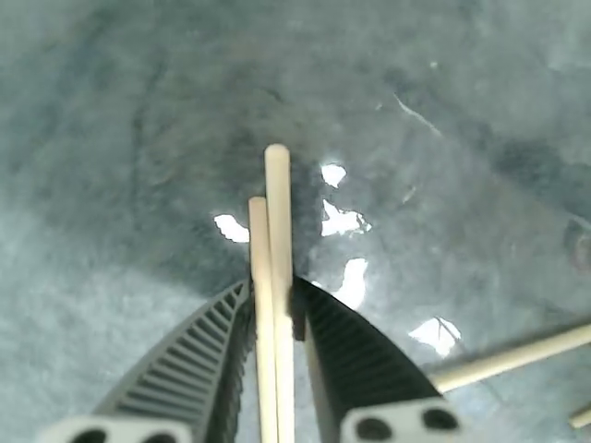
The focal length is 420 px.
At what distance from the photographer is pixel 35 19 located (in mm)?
71

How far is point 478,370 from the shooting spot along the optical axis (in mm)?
145

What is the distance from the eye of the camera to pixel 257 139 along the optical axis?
0.293 feet

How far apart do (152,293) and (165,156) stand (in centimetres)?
3.7

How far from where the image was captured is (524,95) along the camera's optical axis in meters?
0.096

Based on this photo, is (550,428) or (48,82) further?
(550,428)

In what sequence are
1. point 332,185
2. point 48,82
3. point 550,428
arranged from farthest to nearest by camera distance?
point 550,428
point 332,185
point 48,82

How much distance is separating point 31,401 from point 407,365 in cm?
10.2

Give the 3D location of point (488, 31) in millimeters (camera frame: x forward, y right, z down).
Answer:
(87, 40, -39)

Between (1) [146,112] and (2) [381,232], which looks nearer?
(1) [146,112]

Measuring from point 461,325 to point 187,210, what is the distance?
93 millimetres

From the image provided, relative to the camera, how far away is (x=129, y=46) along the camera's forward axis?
0.076 metres

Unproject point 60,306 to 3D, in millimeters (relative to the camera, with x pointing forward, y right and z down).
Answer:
(102, -57, 21)

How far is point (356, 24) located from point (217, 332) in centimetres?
7.3

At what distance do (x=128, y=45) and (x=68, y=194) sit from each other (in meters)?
0.033

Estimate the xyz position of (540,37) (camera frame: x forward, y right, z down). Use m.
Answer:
(0.089, 0.053, -0.040)

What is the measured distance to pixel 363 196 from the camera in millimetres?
101

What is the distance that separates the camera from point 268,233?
0.336 feet

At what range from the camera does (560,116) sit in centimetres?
10.1

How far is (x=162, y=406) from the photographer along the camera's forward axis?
0.079 meters

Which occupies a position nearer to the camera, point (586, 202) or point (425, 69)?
point (425, 69)

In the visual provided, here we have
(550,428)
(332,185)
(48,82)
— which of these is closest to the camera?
(48,82)

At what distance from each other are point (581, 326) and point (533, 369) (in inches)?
0.91
